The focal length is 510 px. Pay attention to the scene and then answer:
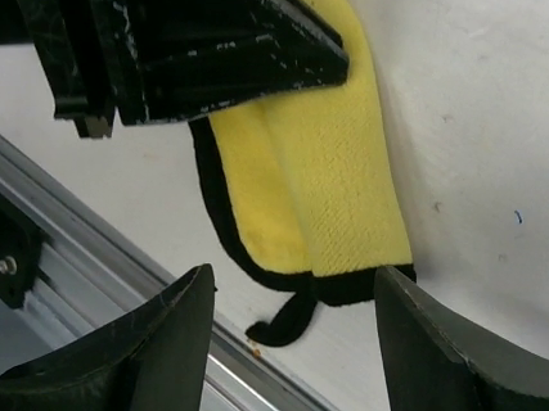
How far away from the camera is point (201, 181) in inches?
9.94

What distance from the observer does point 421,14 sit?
19.8cm

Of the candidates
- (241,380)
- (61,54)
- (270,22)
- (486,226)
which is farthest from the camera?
(241,380)

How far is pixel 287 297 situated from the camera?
252mm

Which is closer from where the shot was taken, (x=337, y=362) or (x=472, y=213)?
(x=472, y=213)

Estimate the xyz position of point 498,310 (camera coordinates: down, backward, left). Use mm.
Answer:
(42, -198, -90)

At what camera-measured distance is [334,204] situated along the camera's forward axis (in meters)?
0.20

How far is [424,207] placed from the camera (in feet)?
0.68

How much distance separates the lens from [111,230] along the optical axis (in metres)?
0.32

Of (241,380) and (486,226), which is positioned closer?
(486,226)

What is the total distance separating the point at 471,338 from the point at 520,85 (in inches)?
5.02

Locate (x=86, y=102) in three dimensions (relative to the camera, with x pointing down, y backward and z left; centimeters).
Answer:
(-3.2, -16.0, 5.8)

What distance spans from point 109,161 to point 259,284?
130mm

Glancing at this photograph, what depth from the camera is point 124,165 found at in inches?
11.95

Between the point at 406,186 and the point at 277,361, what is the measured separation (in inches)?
4.62

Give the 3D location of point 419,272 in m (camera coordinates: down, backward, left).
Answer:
(0.029, -0.214, -0.062)

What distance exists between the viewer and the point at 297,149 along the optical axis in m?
0.20

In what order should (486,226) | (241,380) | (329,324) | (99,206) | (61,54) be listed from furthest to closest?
(99,206) → (241,380) → (329,324) → (486,226) → (61,54)

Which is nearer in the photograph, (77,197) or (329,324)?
(329,324)

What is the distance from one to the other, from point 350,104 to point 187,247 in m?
0.13

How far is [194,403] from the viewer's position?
0.12m

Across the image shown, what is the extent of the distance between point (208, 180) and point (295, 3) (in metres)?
0.09

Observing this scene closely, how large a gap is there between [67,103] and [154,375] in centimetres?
10.4
